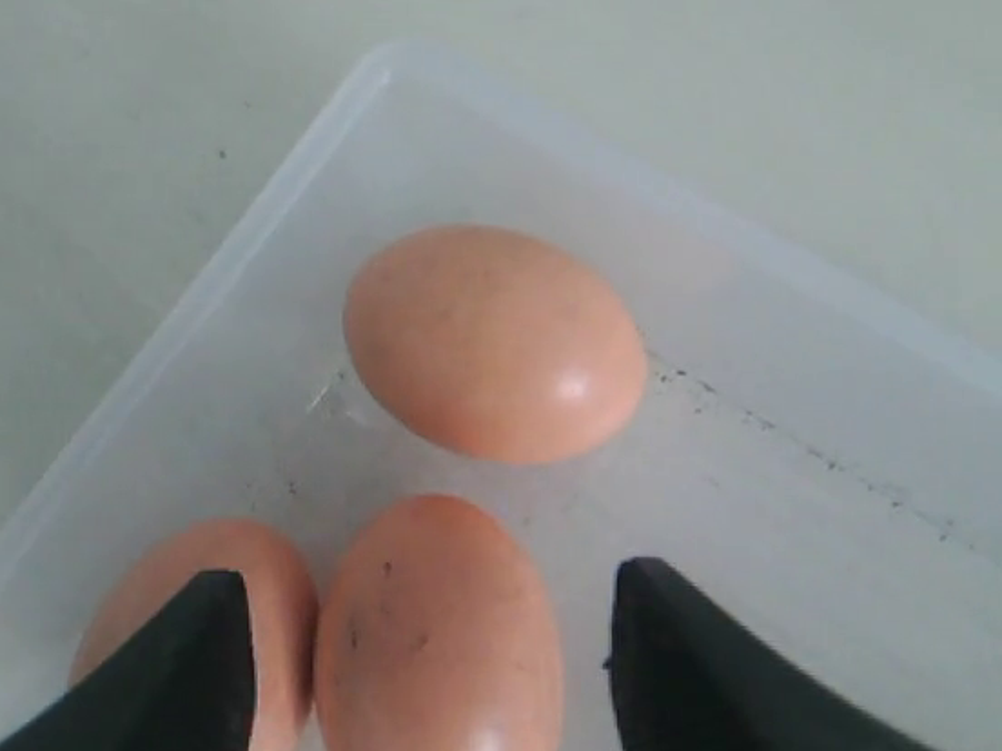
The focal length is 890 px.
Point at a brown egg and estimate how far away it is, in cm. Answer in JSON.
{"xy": [440, 661], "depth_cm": 14.1}
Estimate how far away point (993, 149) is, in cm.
19.8
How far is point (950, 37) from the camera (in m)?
0.206
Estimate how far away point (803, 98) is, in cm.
20.7
